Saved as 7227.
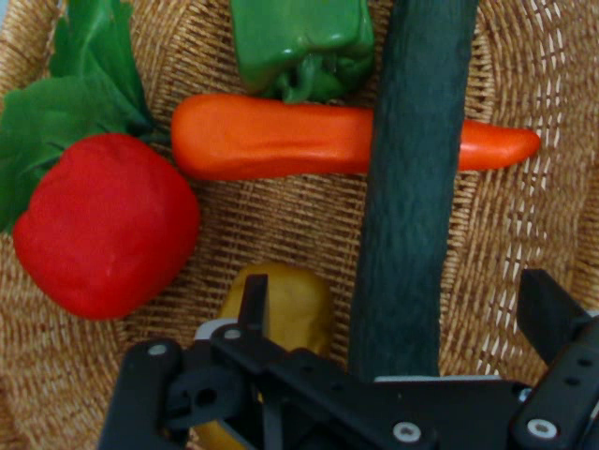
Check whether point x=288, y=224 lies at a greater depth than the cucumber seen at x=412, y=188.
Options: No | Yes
Yes
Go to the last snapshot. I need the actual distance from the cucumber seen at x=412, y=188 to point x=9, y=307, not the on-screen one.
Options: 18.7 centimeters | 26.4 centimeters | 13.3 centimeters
18.7 centimeters
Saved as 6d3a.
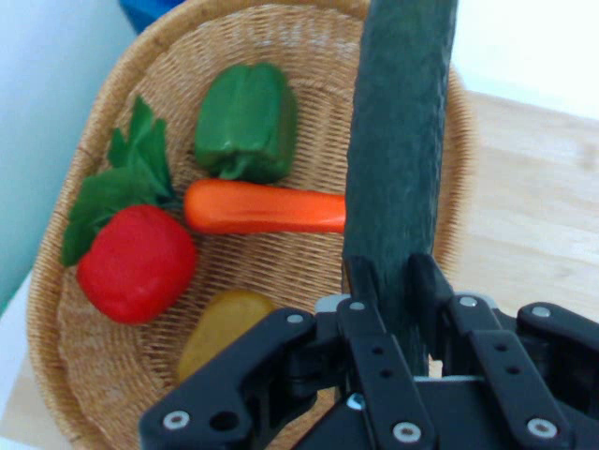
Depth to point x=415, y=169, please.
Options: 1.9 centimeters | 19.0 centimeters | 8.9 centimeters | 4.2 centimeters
19.0 centimeters
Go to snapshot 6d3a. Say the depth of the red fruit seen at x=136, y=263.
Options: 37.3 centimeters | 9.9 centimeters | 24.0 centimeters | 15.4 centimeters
37.3 centimeters
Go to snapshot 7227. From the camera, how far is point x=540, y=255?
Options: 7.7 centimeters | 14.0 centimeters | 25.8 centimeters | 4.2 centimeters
25.8 centimeters
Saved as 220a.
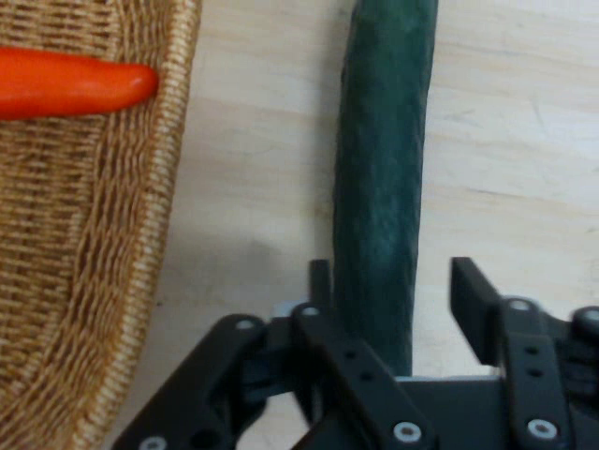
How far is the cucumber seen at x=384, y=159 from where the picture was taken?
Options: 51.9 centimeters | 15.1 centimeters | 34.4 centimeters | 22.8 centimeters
22.8 centimeters
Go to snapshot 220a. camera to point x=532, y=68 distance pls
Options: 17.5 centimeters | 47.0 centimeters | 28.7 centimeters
28.7 centimeters
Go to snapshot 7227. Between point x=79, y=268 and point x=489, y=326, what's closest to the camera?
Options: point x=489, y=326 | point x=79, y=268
point x=79, y=268
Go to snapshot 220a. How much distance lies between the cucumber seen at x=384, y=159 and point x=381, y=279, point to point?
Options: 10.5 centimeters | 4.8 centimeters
4.8 centimeters
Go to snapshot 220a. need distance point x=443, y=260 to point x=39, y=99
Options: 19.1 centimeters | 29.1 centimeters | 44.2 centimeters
19.1 centimeters
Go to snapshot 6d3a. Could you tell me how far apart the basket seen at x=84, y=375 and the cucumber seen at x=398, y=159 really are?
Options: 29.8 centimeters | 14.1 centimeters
29.8 centimeters
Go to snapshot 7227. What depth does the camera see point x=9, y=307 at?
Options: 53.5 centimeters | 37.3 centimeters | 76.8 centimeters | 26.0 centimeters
26.0 centimeters
